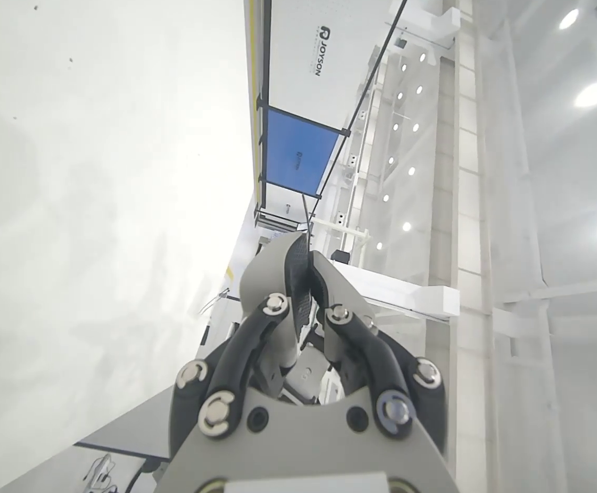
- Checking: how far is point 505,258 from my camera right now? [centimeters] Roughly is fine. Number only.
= 331
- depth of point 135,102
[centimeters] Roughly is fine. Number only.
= 21
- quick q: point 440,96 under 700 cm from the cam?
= Yep
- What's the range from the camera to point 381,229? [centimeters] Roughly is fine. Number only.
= 564
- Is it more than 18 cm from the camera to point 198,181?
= Yep
